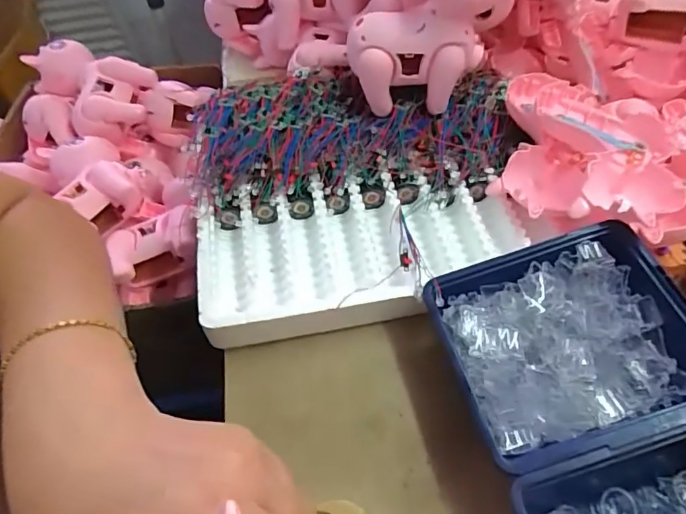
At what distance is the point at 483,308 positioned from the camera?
0.362 meters

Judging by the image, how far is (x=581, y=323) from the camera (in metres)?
0.358

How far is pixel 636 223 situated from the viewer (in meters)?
0.368

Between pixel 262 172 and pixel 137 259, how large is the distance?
17.4 centimetres

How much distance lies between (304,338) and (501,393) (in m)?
0.157

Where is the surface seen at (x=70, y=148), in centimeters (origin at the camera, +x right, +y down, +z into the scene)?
(-32.2, -12.9, 59.8)

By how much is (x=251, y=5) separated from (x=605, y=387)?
56.8 centimetres

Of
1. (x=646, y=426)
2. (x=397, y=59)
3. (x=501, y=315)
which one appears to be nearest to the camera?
(x=646, y=426)

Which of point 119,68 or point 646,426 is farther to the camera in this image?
point 119,68

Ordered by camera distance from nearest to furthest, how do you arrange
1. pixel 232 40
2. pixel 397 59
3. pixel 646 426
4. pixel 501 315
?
pixel 646 426, pixel 501 315, pixel 397 59, pixel 232 40

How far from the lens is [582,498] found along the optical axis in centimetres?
32.7

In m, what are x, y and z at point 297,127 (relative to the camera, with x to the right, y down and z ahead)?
(-0.043, -0.124, 0.477)

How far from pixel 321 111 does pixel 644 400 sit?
1.187 ft

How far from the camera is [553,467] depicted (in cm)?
29.2

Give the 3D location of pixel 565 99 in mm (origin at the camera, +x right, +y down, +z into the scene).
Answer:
(205, -145, 450)

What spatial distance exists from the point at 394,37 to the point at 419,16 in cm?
3.0

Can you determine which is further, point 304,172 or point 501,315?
point 304,172

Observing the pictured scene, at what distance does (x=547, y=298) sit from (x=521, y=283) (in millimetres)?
22

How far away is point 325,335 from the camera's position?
0.406 metres

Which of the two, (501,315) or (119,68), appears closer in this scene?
(501,315)

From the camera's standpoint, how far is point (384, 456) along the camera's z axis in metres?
0.359

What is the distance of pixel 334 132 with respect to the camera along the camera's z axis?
47.1cm

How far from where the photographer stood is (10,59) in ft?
4.009
